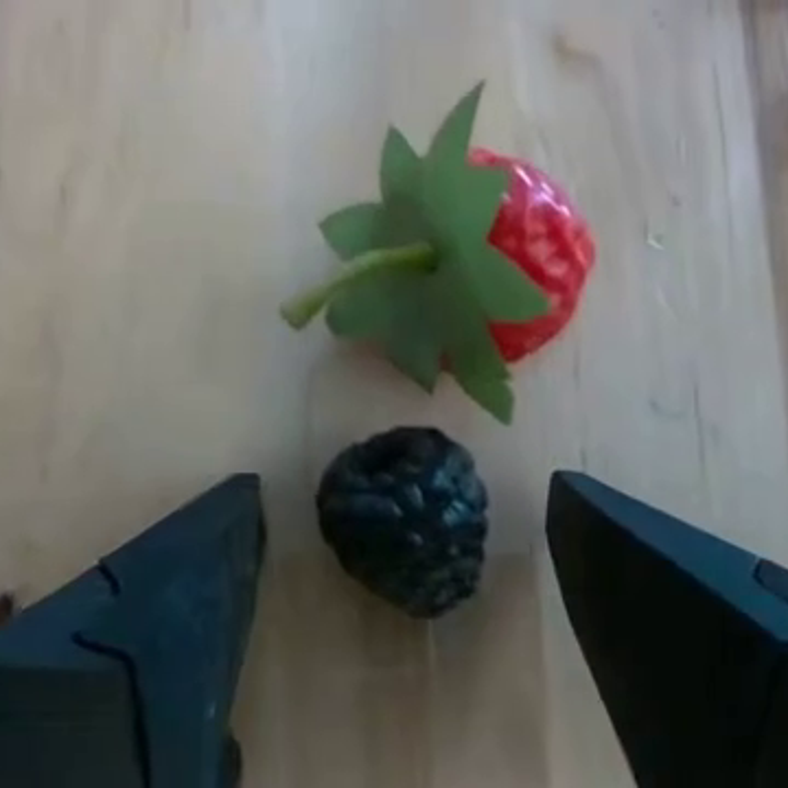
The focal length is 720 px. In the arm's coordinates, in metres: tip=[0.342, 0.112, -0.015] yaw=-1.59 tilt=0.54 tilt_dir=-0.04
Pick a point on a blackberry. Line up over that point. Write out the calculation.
Blackberry: pixel (406, 519)
Going straight down, the gripper lands at: (417, 515)
Gap right in the picture ≈ -0.003 m
Gap up in the picture ≈ -0.001 m
Picture right, in the arm's axes = (cos(yaw), sin(yaw)) = (cos(-1.59), sin(-1.59)) = (-0.019, -1.000)
Picture up, in the arm's axes = (-sin(yaw), cos(yaw)) = (1.000, -0.019)
Move = gap right × picture right + gap up × picture up = -0.003 × (-0.019, -1.000) + (-0.001) × (1.000, -0.019) = (-0.001, 0.003) m
New position = tip + move = (0.342, 0.112) + (-0.001, 0.003) = (0.341, 0.115) m
Length of the move = √((-0.001)² + 0.003²) = 0.003 m
Lined up before the move (within 0.02 m)? 0.003 < 0.02, so yes
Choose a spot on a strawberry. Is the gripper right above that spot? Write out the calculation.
Strawberry: pixel (515, 248)
Going straight down, the gripper lands at: (417, 515)
Gap right in the picture ≈ 0.010 m
Gap up in the picture ≈ 0.032 m
Picture right, in the arm's axes = (cos(yaw), sin(yaw)) = (cos(-1.59), sin(-1.59)) = (-0.019, -1.000)
Picture up, in the arm's axes = (-sin(yaw), cos(yaw)) = (1.000, -0.019)
Move = gap right × picture right + gap up × picture up = 0.010 × (-0.019, -1.000) + 0.032 × (1.000, -0.019) = (0.032, -0.011) m
New position = tip + move = (0.342, 0.112) + (0.032, -0.011) = (0.374, 0.101) m
Length of the move = √(0.032² + (-0.011)²) = 0.034 m
Lined up (within 0.02 m)? 0.034 ≥ 0.02, so no
